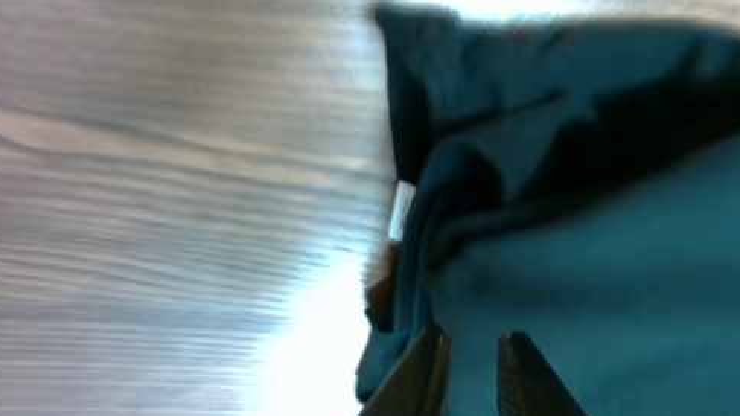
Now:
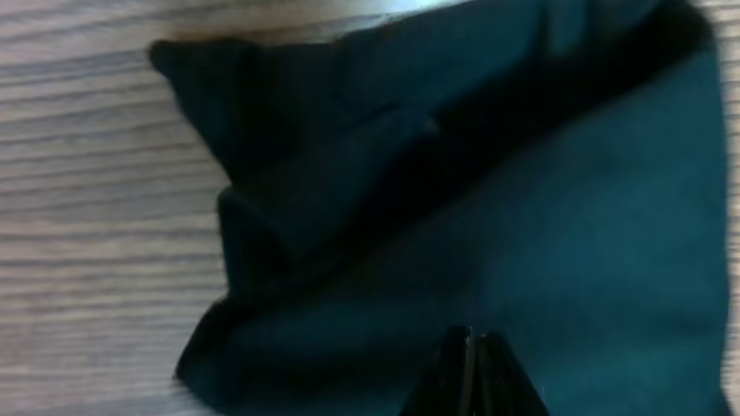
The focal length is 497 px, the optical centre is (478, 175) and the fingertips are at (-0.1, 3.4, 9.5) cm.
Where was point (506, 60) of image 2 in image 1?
[656, 74]
